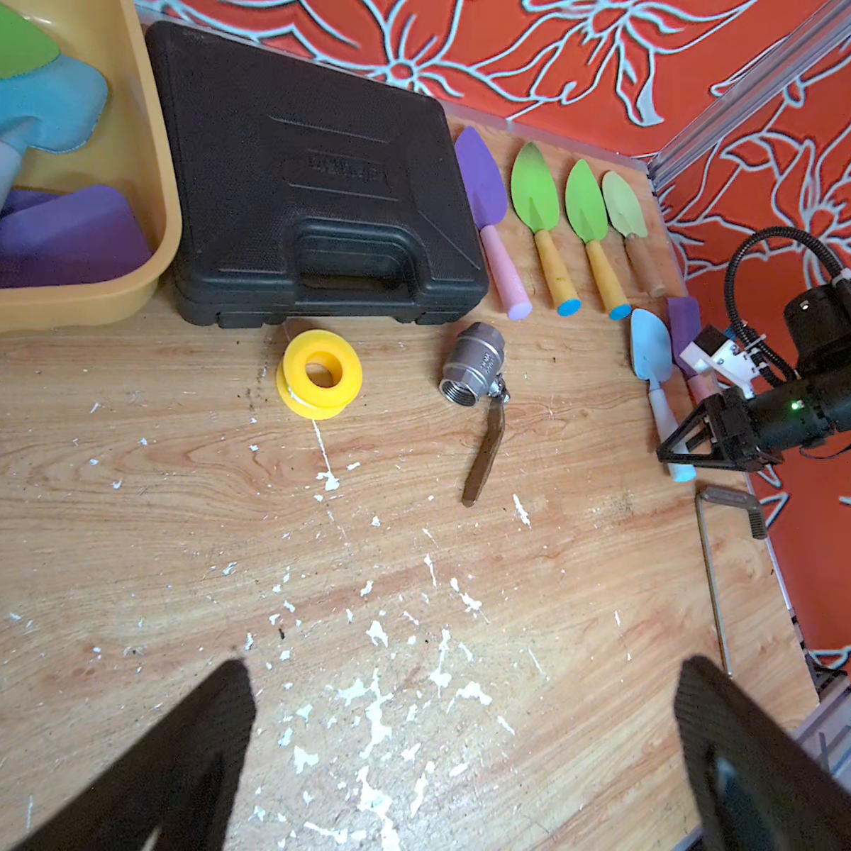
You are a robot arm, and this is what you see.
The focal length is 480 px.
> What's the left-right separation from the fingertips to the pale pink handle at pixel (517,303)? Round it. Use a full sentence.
The left/right displacement of the pale pink handle at pixel (517,303) relative to the tool tip is 5 centimetres to the right.
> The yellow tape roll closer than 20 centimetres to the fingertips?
No.
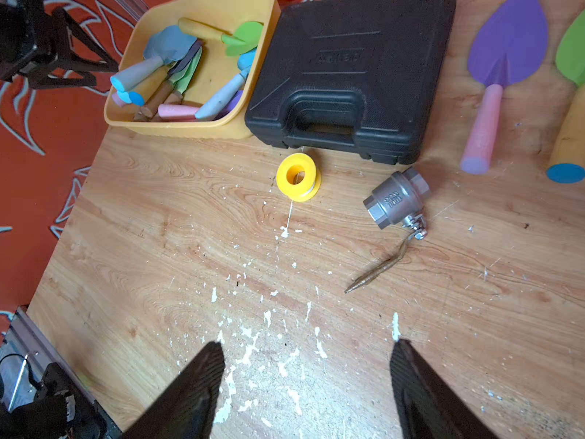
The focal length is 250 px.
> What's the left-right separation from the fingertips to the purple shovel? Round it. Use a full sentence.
The left/right displacement of the purple shovel relative to the tool tip is 23 centimetres to the right.
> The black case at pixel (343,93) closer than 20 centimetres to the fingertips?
No.
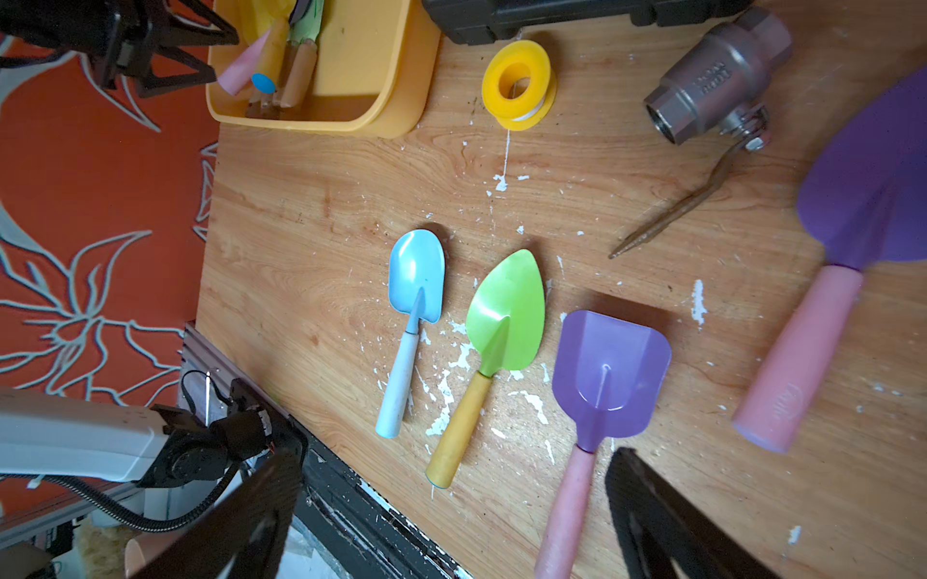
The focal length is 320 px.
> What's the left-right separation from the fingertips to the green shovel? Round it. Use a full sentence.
The left/right displacement of the green shovel relative to the tool tip is 5 centimetres to the right.
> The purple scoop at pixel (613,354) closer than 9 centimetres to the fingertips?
No.
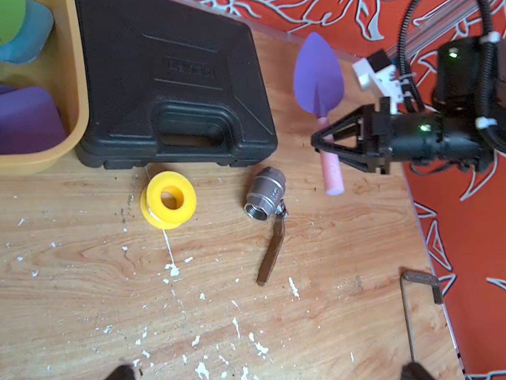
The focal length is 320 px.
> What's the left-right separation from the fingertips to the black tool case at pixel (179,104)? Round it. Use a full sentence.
The left/right displacement of the black tool case relative to the tool tip is 9 centimetres to the left.
